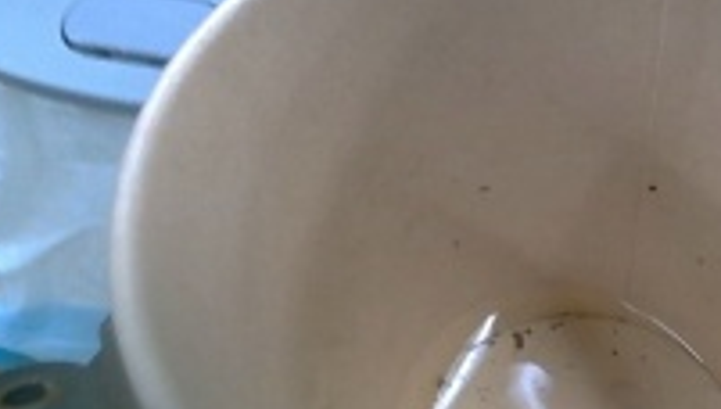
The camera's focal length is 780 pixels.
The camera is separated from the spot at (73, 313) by 10.2 inches.
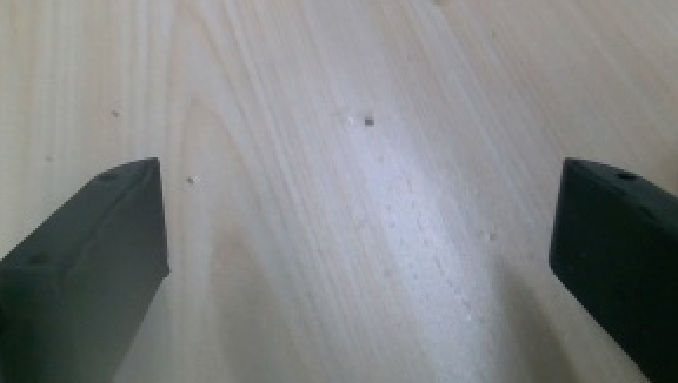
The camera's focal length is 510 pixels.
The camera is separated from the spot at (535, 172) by 5.2 inches.
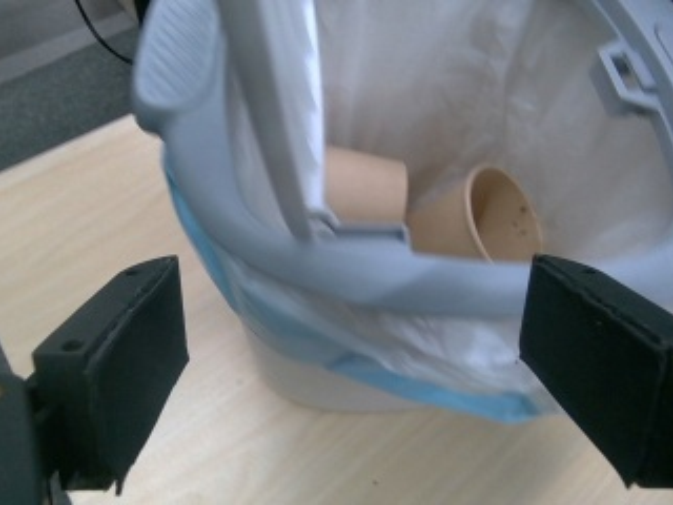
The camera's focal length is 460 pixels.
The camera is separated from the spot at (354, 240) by 5.2 inches.
